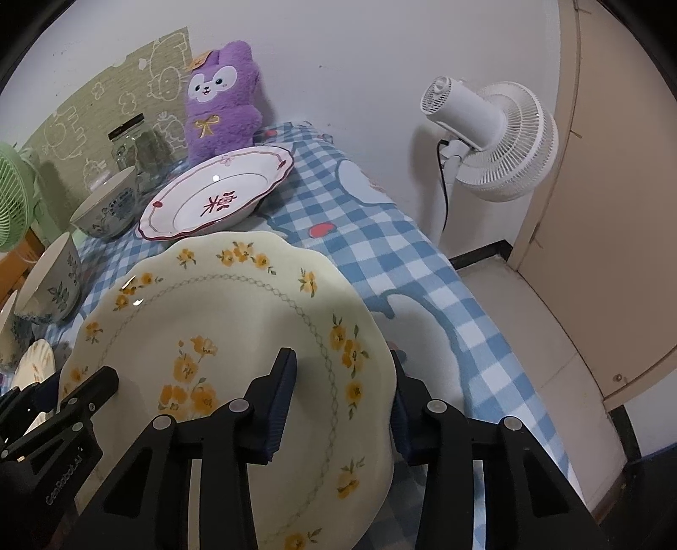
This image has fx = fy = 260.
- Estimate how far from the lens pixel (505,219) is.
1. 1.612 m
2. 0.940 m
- 2
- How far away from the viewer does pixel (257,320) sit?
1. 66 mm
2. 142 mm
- 2
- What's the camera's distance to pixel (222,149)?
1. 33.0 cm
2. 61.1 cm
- 1
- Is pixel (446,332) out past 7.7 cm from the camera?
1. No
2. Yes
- 2
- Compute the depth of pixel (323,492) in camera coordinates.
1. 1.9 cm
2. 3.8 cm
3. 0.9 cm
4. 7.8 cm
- 4
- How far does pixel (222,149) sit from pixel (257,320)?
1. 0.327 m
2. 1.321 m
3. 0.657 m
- 1
